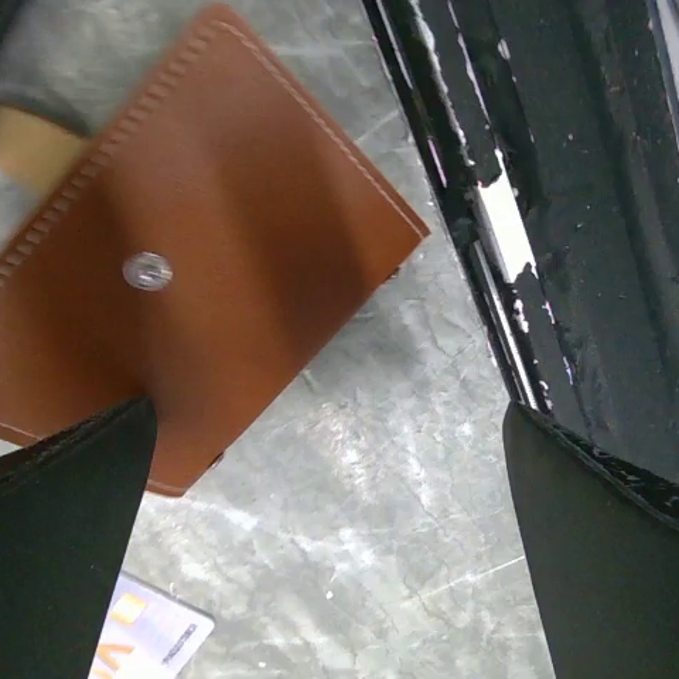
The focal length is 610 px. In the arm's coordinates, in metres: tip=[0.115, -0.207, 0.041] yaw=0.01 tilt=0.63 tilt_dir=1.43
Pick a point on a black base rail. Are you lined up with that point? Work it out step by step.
Black base rail: pixel (603, 212)
Going straight down, the gripper lands at: (319, 370)
Error right in the image ≈ 0.083 m
Error up in the image ≈ 0.047 m
Image right, in the arm's axes = (cos(yaw), sin(yaw)) = (cos(0.01), sin(0.01)) = (1.000, 0.010)
Image up, in the arm's axes = (-sin(yaw), cos(yaw)) = (-0.010, 1.000)
Move = error right * image right + error up * image up = 0.083 * (1.000, 0.010) + 0.047 * (-0.010, 1.000) = (0.083, 0.048) m
Goal = tip + move = (0.115, -0.207) + (0.083, 0.048) = (0.198, -0.159) m
Length of the move = sqrt(0.083^2 + 0.048^2) = 0.096 m
Lined up (within 0.02 m)? 0.096 >= 0.02, so no
